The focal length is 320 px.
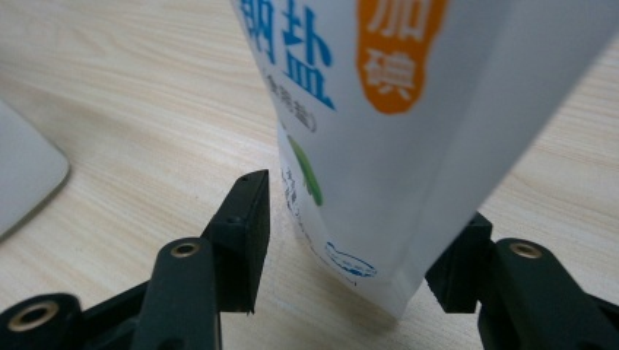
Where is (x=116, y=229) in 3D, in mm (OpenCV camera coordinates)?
(-95, 27, 156)

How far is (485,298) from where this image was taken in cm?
7.2

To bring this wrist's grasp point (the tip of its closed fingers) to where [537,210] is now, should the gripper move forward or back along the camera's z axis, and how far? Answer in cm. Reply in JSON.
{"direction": "forward", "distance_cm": 3.4}

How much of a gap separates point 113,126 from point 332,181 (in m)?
0.191

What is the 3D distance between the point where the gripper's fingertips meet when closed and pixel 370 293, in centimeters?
3.7

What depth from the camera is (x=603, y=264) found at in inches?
5.12

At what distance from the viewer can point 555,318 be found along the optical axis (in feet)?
0.167

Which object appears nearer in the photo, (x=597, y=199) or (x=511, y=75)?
(x=511, y=75)

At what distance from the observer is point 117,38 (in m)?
0.268

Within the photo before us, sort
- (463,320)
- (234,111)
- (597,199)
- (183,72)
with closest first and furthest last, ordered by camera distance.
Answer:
(463,320) < (597,199) < (234,111) < (183,72)

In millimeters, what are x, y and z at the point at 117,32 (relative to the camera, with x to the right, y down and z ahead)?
(-167, -124, 274)

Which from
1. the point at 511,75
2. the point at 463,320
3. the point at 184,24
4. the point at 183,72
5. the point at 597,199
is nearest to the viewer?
the point at 511,75

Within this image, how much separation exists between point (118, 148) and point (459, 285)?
0.193 metres

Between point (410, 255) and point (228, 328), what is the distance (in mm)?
88

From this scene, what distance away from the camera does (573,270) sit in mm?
129

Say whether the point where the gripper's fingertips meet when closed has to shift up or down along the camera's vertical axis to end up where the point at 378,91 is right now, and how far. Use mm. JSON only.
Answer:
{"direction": "up", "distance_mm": 17}

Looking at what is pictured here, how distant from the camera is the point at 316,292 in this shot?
0.430 feet

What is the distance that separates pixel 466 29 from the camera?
1.24 inches

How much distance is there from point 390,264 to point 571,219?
117 mm

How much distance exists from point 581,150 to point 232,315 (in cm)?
19.1

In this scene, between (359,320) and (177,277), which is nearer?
(177,277)

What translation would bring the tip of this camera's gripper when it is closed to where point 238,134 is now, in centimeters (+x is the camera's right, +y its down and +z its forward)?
(-5.1, -3.0, 7.6)

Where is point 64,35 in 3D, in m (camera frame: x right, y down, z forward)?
(-0.216, -0.123, 0.278)

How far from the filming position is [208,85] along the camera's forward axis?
0.721ft

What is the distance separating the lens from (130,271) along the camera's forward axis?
0.466ft

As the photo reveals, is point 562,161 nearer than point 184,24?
Yes

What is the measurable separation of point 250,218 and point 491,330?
0.191ft
